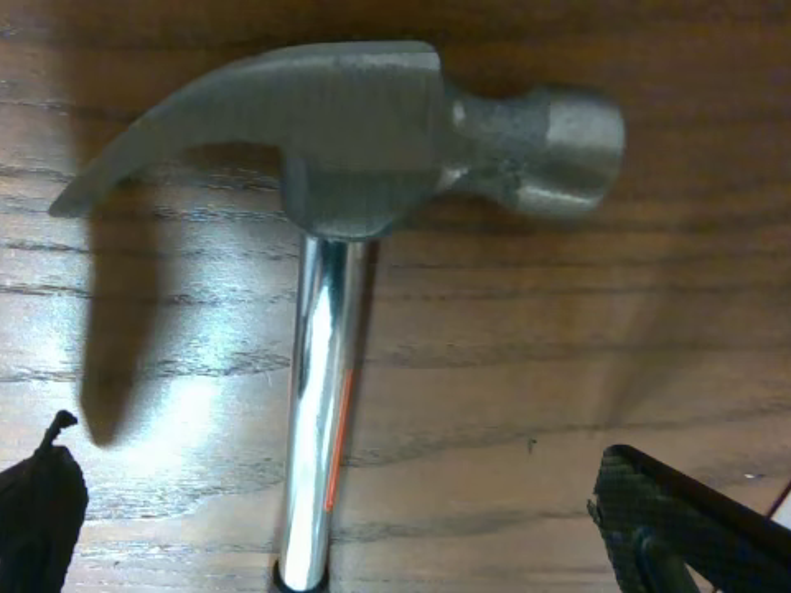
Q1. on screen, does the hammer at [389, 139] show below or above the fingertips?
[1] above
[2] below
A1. [1] above

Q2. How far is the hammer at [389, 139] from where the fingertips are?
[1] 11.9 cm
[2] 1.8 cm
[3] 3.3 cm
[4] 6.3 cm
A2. [4] 6.3 cm

